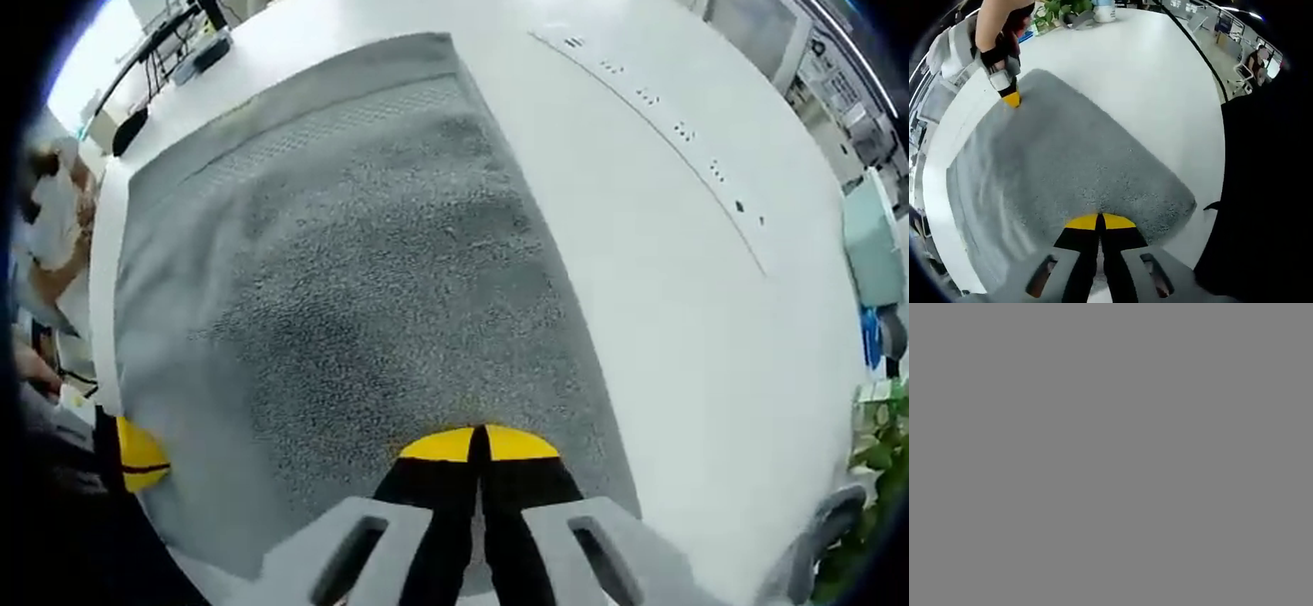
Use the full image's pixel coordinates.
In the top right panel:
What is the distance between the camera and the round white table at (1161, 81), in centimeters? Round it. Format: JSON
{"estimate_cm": 19}

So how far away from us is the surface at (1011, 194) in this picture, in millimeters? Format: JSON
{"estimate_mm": 121}

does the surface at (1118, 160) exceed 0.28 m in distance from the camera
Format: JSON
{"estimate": false}

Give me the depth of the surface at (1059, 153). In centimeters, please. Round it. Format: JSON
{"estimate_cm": 14}

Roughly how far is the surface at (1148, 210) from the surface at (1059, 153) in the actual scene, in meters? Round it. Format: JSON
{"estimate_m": 0.11}

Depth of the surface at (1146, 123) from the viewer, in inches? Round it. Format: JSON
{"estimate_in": 6}

